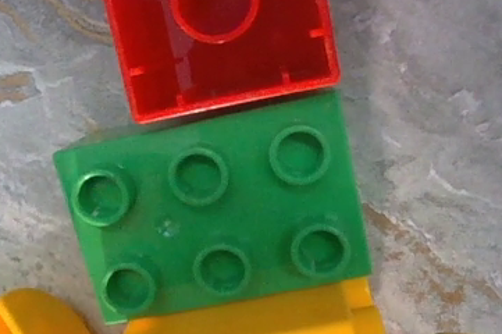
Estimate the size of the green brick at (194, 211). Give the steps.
Physical size ≈ 4.7 cm
Edges: (76, 234), (354, 182)
Size in the image = √((354 − 76)² + (234 − 182)²) = 283 px
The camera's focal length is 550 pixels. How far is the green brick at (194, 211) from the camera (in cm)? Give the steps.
Depth = focal length × physical size / size in the image = 550 × 4.7 / 283 = 9.1 cm
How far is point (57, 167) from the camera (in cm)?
9.0
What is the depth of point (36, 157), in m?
0.109
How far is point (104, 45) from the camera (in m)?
0.103
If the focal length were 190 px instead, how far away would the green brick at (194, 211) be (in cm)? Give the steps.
Depth = focal length × physical size / size in the image = 190 × 4.7 / 283 = 3.2 cm
